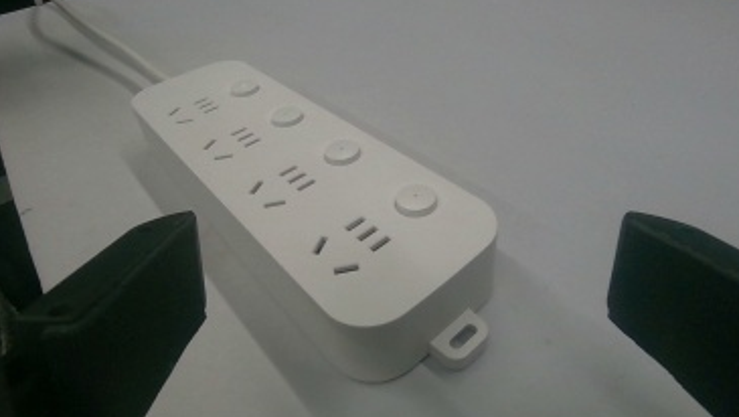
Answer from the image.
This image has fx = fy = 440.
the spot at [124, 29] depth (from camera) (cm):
40.5
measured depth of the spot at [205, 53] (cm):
34.9
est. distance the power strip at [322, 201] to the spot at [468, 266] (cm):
5.7
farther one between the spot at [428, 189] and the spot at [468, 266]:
spot at [428, 189]
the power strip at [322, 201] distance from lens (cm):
15.9
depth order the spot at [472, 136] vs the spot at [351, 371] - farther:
spot at [472, 136]
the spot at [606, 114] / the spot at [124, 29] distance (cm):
41.5
